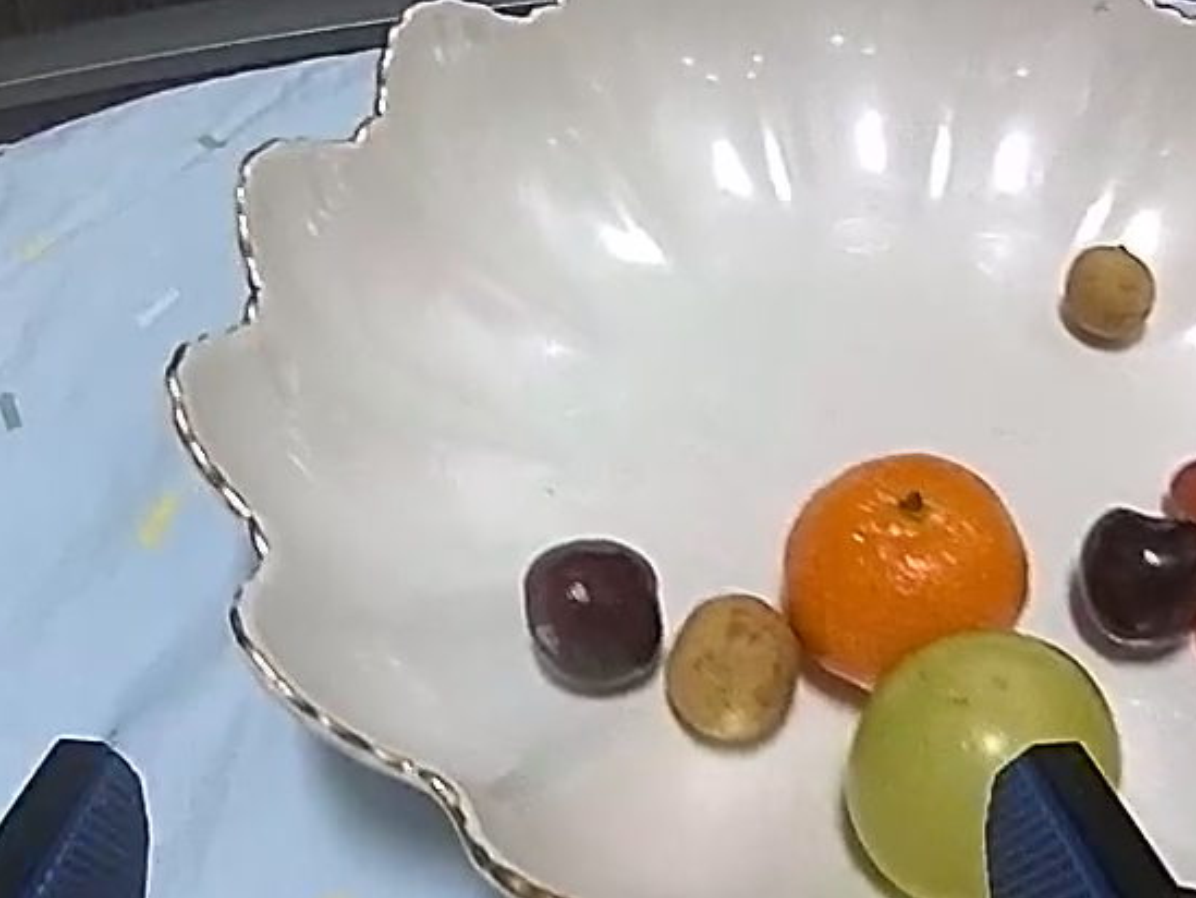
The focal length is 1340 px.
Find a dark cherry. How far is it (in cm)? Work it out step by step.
Position in the image: (589, 613)
Endpoints: (582, 541), (605, 699)
Span in pixels = sqrt((605 - 582)^2 + (699 - 541)^2) = 160 px
Actual span: about 3.2 cm
Depth = focal length * actual span / span in pixels = 1340 * 3.2 / 160 = 26.8 cm
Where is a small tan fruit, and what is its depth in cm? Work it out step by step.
Position in the image: (730, 668)
Endpoints: (702, 741), (763, 602)
Span in pixels = sqrt((763 - 702)^2 + (741 - 602)^2) = 152 px
Actual span: about 2.9 cm
Depth = focal length * actual span / span in pixels = 1340 * 2.9 / 152 = 25.6 cm
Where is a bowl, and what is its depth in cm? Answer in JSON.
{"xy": [656, 345], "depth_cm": 32.9}
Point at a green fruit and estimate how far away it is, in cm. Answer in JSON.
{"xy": [966, 739], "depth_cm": 20.2}
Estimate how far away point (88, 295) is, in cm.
36.1
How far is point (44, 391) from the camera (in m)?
0.34
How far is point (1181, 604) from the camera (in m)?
0.25
